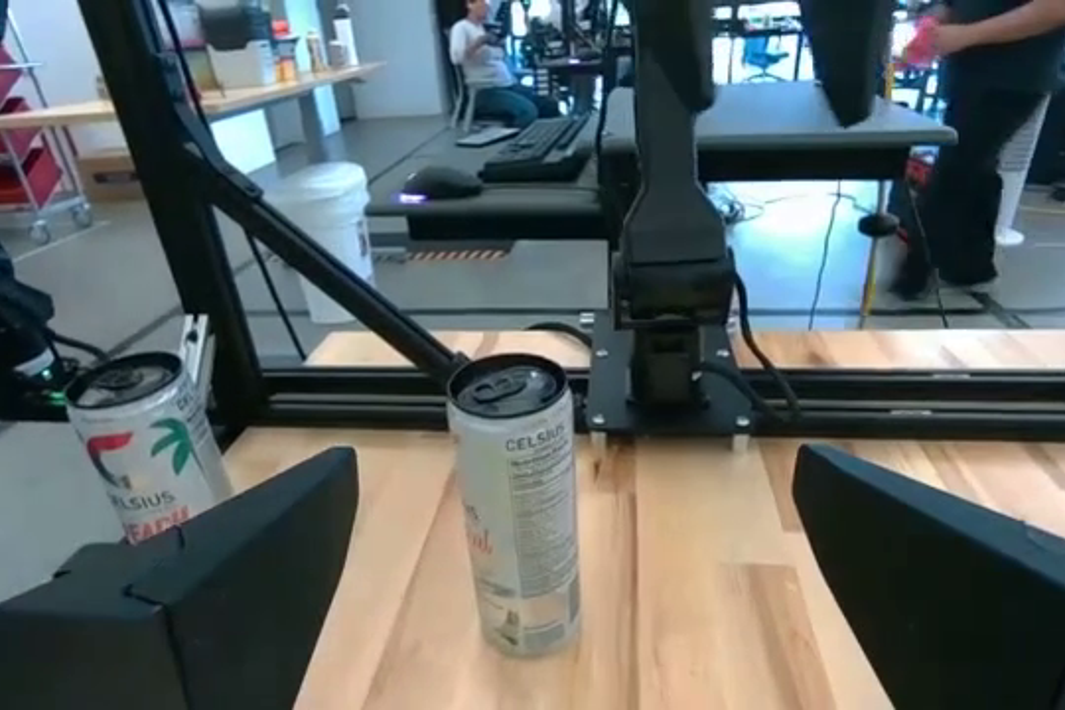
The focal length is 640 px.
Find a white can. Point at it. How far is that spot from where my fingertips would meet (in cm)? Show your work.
Where the fingertips would meet: pixel (586, 467), depth ≈ 10.9 cm
White can: pixel (509, 391), depth ≈ 28.6 cm
Forward = object depth - fingertip depth = 28.6 - 10.9 = 17.7 cm
Right of the fingertips ≈ -1.7 cm
Down from the fingertips ≈ -0.4 cm
Straight-line distance = sqrt(forward^2 + right^2 + down^2) = sqrt(17.7^2 + (-1.7)^2 + (-0.4)^2) = 17.8 cm
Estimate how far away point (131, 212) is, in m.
4.297
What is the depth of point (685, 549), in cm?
40.0
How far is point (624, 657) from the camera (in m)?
0.338
